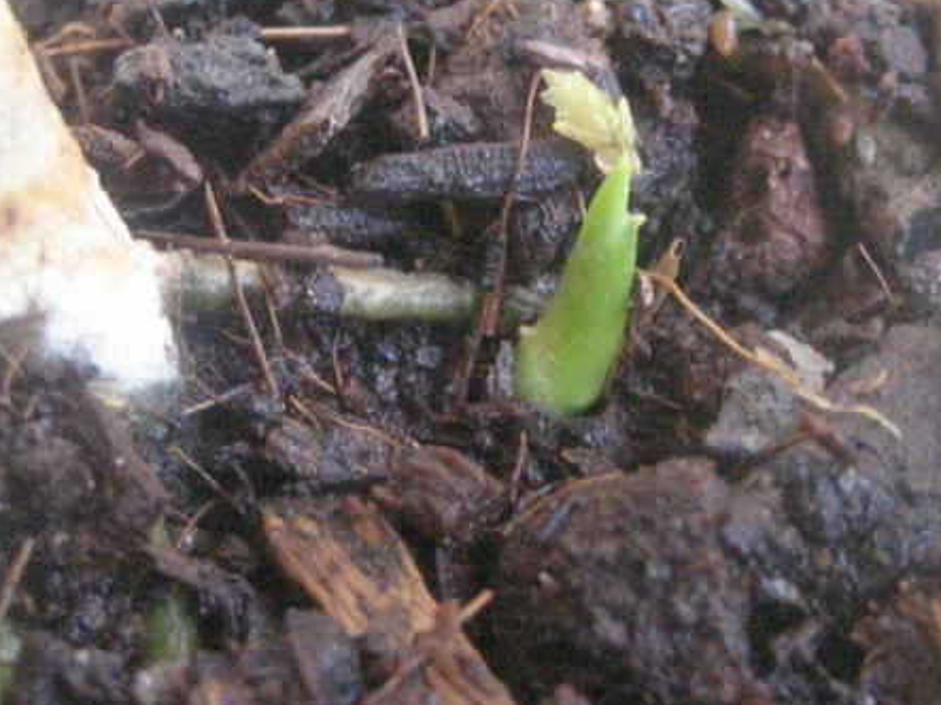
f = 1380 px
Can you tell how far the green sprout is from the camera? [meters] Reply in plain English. In this image, the depth of the green sprout is roughly 0.105 metres.
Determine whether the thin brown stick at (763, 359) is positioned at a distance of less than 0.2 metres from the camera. Yes
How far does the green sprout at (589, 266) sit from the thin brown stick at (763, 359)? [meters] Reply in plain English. The straight-line distance between the thin brown stick at (763, 359) and the green sprout at (589, 266) is 0.016 metres.
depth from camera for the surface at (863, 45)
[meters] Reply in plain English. Relative to the camera, the surface at (863, 45) sits at a depth of 0.122 metres.
